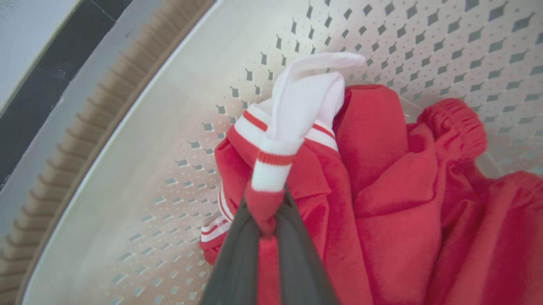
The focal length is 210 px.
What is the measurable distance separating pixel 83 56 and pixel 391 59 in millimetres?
375

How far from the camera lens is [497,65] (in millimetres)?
94

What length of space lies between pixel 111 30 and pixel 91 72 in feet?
0.219

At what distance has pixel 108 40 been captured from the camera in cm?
28.1

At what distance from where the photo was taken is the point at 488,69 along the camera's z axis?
0.099 meters

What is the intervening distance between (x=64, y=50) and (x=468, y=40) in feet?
1.335

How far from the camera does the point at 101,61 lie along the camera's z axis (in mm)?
276

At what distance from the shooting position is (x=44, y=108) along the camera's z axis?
0.892 ft

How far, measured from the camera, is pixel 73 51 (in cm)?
26.4

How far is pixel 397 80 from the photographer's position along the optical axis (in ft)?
0.464

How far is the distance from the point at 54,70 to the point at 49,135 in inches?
3.47

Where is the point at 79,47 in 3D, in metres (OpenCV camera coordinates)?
(-0.258, -0.135, 0.268)

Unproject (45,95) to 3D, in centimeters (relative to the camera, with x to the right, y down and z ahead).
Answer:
(-30.6, -7.0, 26.6)

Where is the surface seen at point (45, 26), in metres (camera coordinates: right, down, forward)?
(-0.270, -0.145, 0.228)

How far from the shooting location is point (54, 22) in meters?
0.233

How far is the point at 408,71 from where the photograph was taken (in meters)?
0.131

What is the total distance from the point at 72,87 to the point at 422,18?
1.297ft

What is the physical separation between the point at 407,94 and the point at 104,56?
36.3cm
